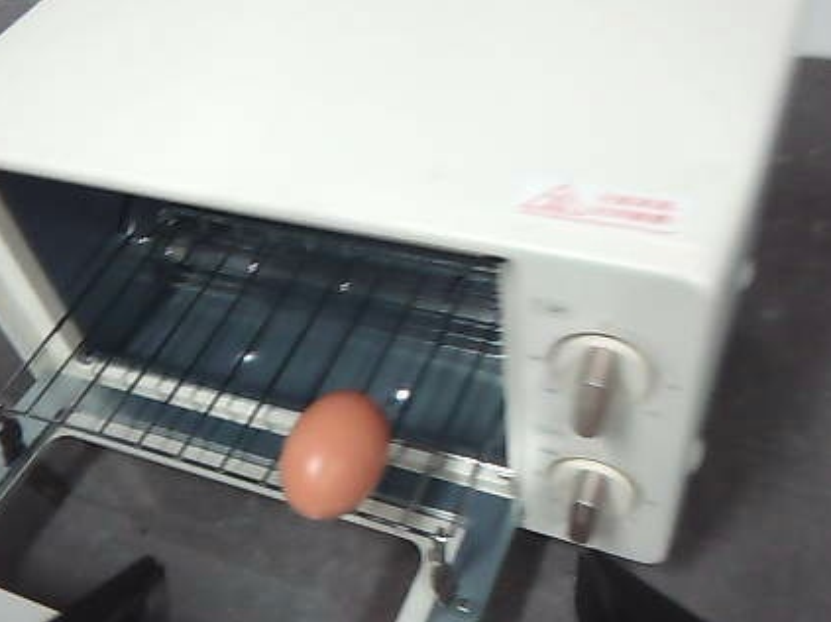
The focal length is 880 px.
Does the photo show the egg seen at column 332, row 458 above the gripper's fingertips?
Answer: yes
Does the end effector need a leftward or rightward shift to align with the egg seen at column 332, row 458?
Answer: left
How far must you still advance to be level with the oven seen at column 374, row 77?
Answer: 27.9 centimetres
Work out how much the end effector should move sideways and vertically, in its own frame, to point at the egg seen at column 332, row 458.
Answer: 1.6 centimetres to the left, 9.6 centimetres down
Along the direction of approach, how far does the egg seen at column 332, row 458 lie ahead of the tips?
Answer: 22.8 centimetres
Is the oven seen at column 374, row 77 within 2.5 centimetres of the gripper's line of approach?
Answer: no
